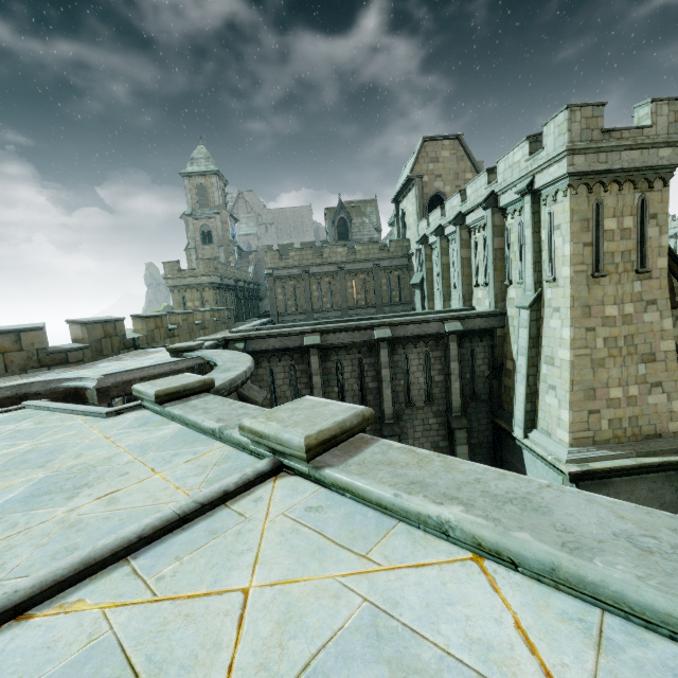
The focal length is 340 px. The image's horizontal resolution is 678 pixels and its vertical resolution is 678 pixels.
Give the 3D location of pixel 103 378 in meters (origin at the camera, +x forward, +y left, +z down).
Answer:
(8.41, 5.84, 0.99)

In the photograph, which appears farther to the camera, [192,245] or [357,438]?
[192,245]

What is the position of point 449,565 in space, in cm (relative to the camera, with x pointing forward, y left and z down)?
(182, -59, 121)

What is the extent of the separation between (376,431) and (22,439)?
1374cm

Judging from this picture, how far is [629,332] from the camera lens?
1187 centimetres

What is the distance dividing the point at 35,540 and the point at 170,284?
30.0 metres

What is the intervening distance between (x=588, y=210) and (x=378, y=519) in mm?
13472

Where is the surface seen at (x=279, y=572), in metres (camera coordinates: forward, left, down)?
(1.88, 0.33, 1.29)

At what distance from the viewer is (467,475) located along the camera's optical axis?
7.80 ft

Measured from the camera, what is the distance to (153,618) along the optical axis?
167 cm

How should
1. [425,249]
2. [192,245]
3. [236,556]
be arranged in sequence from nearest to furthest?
[236,556] → [425,249] → [192,245]

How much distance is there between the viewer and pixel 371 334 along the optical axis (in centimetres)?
1570

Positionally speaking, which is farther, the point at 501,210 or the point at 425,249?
the point at 425,249

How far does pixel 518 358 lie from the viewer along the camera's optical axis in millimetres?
14047

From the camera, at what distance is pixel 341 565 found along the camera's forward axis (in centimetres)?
189

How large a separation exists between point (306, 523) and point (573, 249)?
43.1ft

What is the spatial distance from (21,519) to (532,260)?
15086mm

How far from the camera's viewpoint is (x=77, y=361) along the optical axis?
11406 mm

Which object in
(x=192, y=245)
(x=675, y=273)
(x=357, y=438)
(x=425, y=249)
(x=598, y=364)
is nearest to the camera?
(x=357, y=438)

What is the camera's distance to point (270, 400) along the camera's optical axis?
52.7 feet

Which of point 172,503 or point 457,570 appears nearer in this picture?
point 457,570

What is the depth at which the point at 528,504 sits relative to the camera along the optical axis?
6.58ft

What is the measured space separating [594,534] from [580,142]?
13.4m
